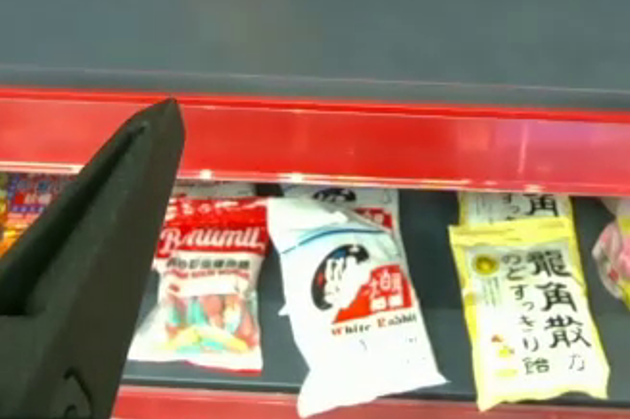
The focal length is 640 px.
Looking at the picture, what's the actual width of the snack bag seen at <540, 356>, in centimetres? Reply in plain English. 11.1 cm
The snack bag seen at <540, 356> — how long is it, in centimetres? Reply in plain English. Somewhere around 16.5 cm.
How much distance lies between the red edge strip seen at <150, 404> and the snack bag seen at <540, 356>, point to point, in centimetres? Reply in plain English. Approximately 33.5 cm.
